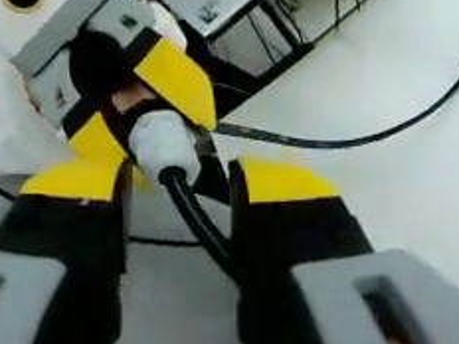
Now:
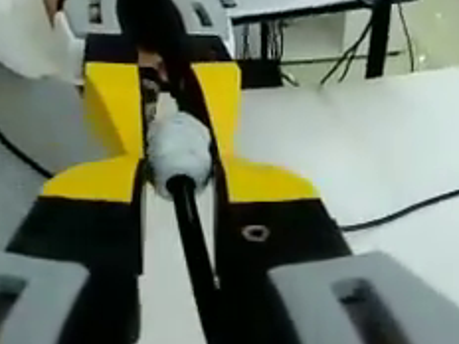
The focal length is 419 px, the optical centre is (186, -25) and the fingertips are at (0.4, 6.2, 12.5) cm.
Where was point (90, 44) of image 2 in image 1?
[66, 125]
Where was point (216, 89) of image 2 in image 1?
[166, 75]
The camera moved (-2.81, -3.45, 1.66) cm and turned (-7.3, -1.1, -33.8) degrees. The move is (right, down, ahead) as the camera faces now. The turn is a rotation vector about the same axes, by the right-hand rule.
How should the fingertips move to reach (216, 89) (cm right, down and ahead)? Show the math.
In image 1: (166, 75)
Lens distortion: small
Corrected for the turn = (166, 75) rotated by (7.3, 1.1, 33.8) degrees = (138, -2)
Shift in y = -2 - 89 = -91 px
Pixels from centre = -2 - (-25) = 23 px
Depth = (focal length * move down - pixels from centre * move ahead) / shift = (419 * (-3.45) - 23 * 1.66) / (-91) = (-1445.55 - 38.18) / (-91) = -1483.73 / (-91) = 16.3 cm
Right of the camera = (x - centre x) * depth / focal length = (216 - 186) * 16.3 / 419 = 1.2 cm
Down from the camera = (y - centre y) * depth / focal length = (89 - (-25)) * 16.3 / 419 = 4.4 cm
From the fingertips = (right, down, depth) - fingertips = (1.2, 4.4, 16.3) - (0.4, 6.2, 12.5) = (0.8, -1.8, 3.8) cm
If I closed now, would that point be between the fingertips? no
